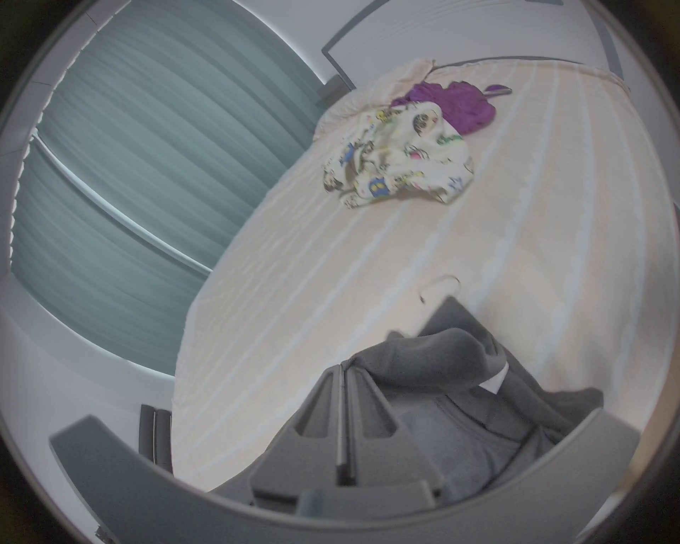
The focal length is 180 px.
Prompt: Identify whichever of the spot at pixel 283,117 and the spot at pixel 363,177 lies farther from the camera.
Response: spot at pixel 283,117

Prompt: Identify whichever of the spot at pixel 197,308 and the spot at pixel 378,193 lies farther from the camera.
Response: spot at pixel 197,308

Prompt: Identify whichever of the spot at pixel 233,198 and the spot at pixel 292,224 lies farther from the camera.
Response: spot at pixel 233,198

Prompt: Need depth of the spot at pixel 364,158 from the camera. I need it in mm. Leave out the unit.
Response: 292

Prompt: What's the spatial distance between the spot at pixel 364,158 and the spot at pixel 292,224? I need it in mm. Leave out the unit.
Response: 285

Prompt: How far is the spot at pixel 378,193 away from the spot at pixel 233,198? I need it in mm. Leave out the unit.
Response: 1385

Prompt: Based on this photo, what's the distance between the spot at pixel 283,117 and the spot at pixel 363,177? I need it in mm. Leave out the unit.
Response: 1439

